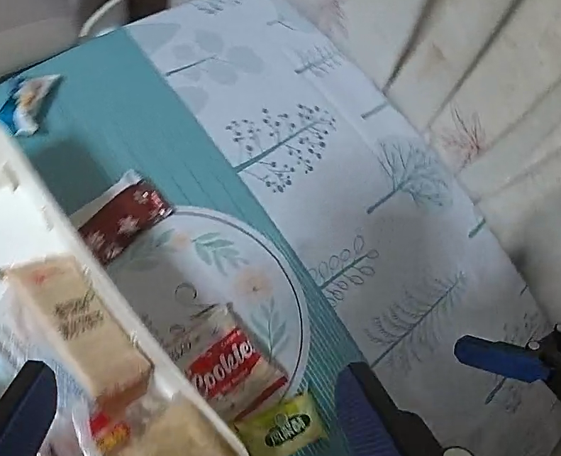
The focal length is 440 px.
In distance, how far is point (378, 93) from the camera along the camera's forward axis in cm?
48.0

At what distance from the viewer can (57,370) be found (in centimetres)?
25.7

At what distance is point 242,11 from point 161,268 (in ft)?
1.083

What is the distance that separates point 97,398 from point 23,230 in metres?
0.161

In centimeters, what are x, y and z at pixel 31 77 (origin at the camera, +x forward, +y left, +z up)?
(35.8, 23.4, 15.2)

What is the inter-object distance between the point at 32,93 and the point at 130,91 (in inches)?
3.74

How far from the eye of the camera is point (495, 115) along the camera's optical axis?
1.225 ft

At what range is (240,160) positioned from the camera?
0.395 meters

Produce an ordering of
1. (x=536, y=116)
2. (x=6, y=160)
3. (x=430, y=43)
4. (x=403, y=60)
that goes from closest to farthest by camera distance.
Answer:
(x=6, y=160) → (x=536, y=116) → (x=430, y=43) → (x=403, y=60)

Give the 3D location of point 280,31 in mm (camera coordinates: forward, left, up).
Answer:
(479, -8, 230)

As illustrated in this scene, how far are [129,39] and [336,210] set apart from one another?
0.920 ft

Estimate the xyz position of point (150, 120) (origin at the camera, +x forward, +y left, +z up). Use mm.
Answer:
(387, 118, 102)

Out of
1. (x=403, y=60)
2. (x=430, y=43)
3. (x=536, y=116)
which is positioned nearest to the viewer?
(x=536, y=116)

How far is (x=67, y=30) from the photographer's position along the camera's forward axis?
1.314 feet

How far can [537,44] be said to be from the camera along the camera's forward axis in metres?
0.293

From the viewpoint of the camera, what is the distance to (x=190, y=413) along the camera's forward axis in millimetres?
238

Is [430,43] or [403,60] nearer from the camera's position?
[430,43]

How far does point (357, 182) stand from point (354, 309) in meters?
0.124

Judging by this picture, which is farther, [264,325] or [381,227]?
[381,227]

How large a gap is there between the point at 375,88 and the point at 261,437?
0.384 meters

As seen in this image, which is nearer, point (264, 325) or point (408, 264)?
point (264, 325)

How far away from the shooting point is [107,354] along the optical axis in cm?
27.1

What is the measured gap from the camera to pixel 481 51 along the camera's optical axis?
0.348m
